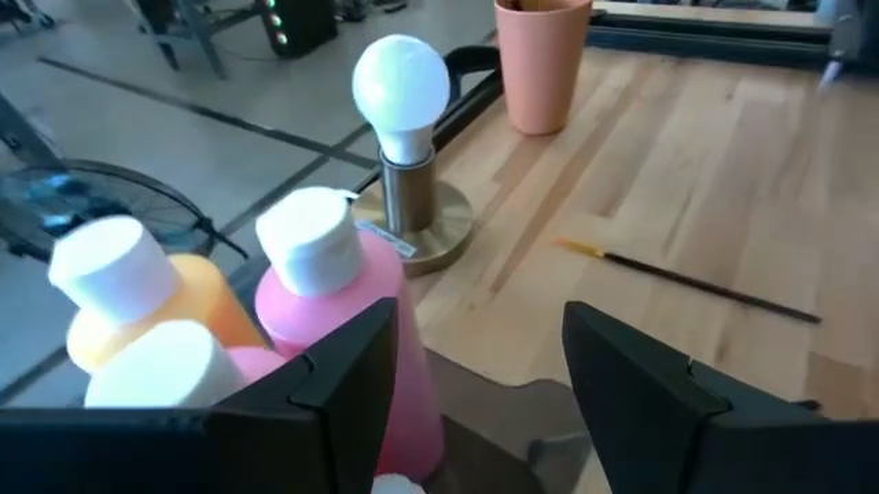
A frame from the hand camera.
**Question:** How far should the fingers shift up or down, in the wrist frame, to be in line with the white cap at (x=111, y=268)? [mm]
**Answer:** Up: 8 mm

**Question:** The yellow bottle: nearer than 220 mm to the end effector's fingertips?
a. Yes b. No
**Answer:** a

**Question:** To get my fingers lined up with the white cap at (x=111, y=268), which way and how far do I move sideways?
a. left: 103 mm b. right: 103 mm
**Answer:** a

